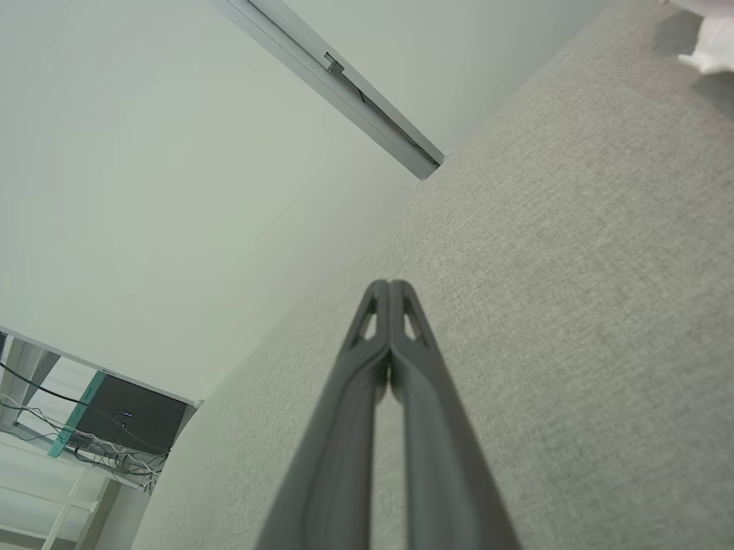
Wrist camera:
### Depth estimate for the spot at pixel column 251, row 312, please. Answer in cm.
93.1

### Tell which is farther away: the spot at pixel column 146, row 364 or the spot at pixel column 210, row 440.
spot at pixel column 146, row 364

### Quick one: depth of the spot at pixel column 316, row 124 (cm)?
64.4

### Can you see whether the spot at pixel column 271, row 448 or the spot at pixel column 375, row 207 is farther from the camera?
spot at pixel column 375, row 207

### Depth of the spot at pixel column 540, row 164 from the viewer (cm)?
23.3

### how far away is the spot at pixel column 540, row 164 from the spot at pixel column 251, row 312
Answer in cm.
81.5

